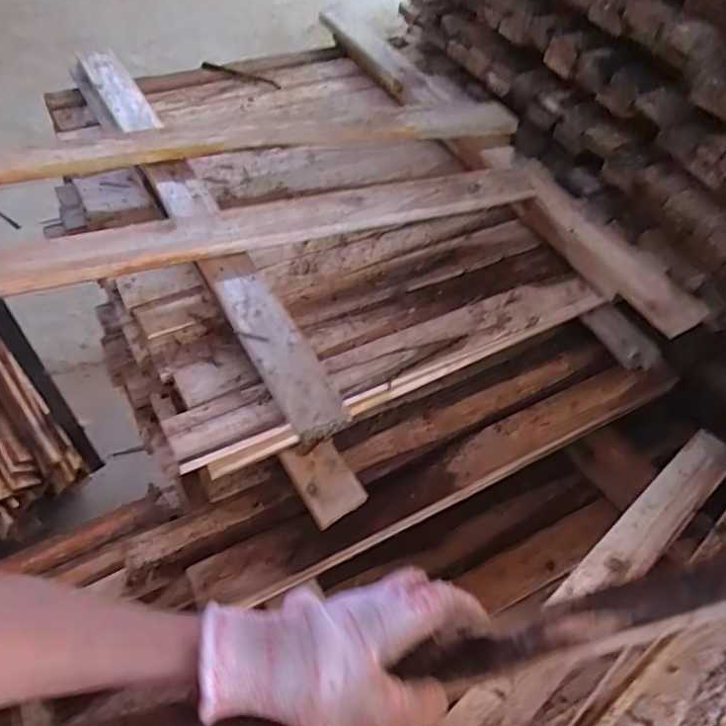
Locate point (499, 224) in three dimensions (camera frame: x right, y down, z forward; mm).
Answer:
(145, -147, 607)

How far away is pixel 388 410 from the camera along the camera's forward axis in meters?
0.513

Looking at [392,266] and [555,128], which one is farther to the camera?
[555,128]

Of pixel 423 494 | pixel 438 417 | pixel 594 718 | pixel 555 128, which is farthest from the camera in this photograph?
pixel 555 128

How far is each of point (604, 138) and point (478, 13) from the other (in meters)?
0.219

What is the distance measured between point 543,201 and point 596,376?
18.1 centimetres

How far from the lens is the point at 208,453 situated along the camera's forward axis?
1.344ft

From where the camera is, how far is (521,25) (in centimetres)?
65.1

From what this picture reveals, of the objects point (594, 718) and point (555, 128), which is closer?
point (594, 718)

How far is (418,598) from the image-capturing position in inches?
13.36

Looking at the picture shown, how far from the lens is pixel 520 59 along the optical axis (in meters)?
0.670

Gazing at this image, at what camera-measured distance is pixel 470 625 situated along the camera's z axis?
1.147ft

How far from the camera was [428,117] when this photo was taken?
0.625 meters

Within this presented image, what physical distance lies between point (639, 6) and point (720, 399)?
1.254 ft

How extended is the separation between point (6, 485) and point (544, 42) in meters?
1.601

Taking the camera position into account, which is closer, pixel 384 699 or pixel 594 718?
pixel 384 699

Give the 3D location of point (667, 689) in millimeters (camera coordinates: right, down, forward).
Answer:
(213, 230, 394)

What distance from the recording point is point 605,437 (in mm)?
563

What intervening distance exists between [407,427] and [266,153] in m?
0.337

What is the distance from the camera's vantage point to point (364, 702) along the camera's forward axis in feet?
0.983

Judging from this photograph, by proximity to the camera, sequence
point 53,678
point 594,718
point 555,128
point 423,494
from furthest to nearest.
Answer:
1. point 555,128
2. point 423,494
3. point 594,718
4. point 53,678

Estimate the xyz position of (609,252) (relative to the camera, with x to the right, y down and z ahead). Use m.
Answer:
(0.237, -0.106, 0.549)

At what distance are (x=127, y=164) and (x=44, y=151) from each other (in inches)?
2.88
